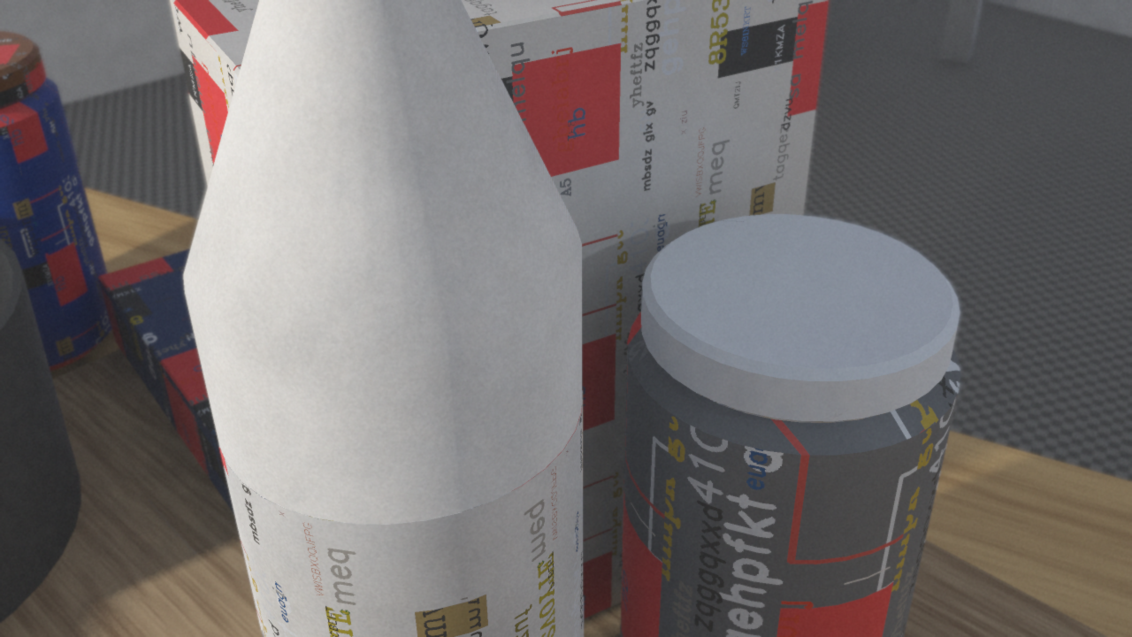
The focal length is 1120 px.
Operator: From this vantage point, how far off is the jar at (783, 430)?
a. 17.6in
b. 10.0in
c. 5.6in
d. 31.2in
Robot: b. 10.0in
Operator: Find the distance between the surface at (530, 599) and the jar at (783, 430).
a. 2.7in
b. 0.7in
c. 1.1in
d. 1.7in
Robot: a. 2.7in
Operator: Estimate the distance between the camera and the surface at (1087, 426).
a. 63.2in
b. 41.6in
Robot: a. 63.2in
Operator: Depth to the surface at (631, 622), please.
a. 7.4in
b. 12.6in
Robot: b. 12.6in
